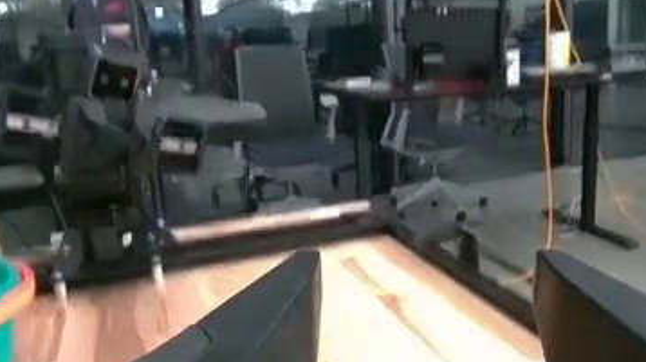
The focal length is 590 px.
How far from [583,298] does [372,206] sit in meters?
0.854

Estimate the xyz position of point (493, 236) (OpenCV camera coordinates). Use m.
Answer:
(1.005, 0.327, 3.346)

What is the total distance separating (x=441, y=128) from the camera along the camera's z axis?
12.923 feet

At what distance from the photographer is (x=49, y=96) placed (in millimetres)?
544

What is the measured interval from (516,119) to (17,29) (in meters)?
3.186

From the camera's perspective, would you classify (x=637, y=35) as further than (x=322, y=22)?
Yes

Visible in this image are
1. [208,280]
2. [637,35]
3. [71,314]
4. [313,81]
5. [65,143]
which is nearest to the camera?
[65,143]

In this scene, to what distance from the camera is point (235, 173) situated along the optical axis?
3513mm

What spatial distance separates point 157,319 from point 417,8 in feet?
7.459

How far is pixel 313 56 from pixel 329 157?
69.1cm

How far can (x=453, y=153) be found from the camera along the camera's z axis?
3.975m

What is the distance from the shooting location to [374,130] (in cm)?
362.6

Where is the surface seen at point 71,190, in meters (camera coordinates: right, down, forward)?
(-0.290, 0.010, 0.708)

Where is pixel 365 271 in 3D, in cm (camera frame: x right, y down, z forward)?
(5.4, 10.9, 70.8)

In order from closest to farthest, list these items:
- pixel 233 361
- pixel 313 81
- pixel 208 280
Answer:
pixel 233 361 < pixel 208 280 < pixel 313 81

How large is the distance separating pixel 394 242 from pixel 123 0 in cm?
75.0

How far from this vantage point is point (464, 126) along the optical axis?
400.1cm

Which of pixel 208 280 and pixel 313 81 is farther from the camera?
pixel 313 81

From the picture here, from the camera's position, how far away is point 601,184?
4.128 m

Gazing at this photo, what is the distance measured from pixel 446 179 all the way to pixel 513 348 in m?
3.612

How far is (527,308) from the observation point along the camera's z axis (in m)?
0.554

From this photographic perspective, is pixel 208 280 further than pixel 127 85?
Yes

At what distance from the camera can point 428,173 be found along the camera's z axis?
13.245 feet
